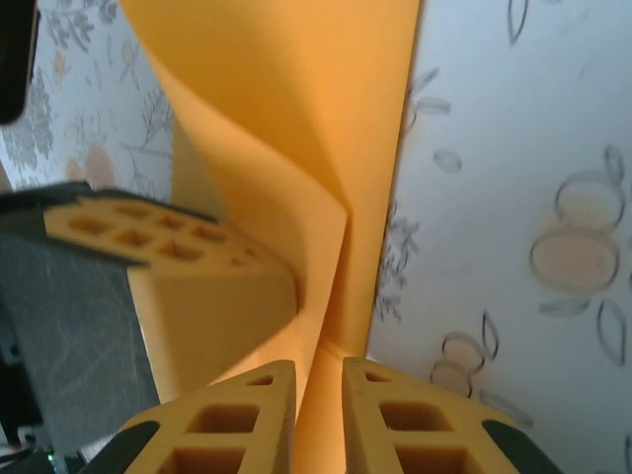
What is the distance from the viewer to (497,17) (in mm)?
67

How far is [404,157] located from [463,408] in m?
0.050

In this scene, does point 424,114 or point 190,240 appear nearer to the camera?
point 424,114

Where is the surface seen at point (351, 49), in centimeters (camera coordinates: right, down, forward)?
(0.8, -4.2, 8.8)

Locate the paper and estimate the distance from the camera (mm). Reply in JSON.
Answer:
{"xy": [286, 138], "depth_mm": 105}

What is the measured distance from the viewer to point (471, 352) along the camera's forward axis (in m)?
0.081

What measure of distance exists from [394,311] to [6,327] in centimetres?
8.7

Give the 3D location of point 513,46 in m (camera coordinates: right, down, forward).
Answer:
(0.034, -0.033, 0.066)

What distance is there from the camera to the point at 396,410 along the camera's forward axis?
0.072 m

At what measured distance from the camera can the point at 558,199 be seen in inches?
2.59

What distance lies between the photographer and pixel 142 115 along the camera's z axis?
161 millimetres

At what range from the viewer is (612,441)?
67mm

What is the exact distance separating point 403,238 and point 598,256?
0.036 m

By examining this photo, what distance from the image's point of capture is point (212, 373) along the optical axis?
9.0 centimetres

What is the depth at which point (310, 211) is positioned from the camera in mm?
100

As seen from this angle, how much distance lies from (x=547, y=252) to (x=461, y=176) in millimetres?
21

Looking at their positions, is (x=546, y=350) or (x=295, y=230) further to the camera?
(x=295, y=230)
